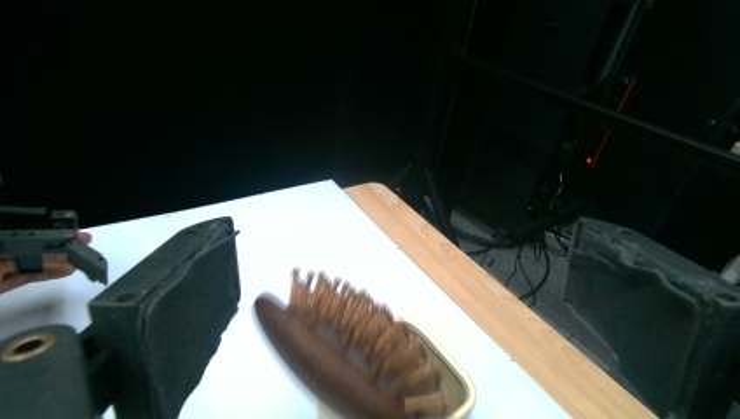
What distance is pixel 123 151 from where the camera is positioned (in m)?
0.907

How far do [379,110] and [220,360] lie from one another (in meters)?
1.175

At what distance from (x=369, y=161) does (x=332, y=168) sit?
0.572 ft

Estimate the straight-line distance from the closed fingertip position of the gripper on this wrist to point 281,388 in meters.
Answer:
0.288

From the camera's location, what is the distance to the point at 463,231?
5.648 feet

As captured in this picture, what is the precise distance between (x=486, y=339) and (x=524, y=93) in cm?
90.5

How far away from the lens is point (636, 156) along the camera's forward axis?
153.5 centimetres

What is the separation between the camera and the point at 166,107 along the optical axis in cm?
92.0

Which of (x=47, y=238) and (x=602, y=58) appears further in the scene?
(x=602, y=58)

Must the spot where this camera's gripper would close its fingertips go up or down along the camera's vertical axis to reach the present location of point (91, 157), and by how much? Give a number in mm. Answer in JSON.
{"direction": "up", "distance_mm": 125}

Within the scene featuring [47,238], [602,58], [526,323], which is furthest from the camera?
[602,58]

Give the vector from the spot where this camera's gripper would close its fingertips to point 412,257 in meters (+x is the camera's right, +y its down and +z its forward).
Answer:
(0.052, 0.062, 0.425)

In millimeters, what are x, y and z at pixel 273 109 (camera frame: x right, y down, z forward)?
(-283, -294, 1115)

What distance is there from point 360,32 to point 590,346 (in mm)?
1296

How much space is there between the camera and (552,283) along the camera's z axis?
154.0 centimetres

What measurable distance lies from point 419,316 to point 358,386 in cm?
31.5

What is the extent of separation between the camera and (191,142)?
1.007 m

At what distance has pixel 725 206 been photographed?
1274mm

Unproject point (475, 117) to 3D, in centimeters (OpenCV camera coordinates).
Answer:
(40.6, -34.9, 144.9)

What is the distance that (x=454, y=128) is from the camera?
4.945 ft

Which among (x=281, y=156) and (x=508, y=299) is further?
(x=281, y=156)

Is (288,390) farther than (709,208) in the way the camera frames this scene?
No

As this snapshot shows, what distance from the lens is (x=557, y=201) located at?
1762 millimetres

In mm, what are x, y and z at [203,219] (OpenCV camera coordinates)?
(-229, 14, 523)

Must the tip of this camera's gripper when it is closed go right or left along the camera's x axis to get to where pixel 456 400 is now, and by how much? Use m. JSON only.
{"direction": "right", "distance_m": 0.047}

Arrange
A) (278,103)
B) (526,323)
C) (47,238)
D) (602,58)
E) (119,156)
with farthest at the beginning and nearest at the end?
(602,58)
(278,103)
(119,156)
(526,323)
(47,238)

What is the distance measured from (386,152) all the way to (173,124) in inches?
31.99
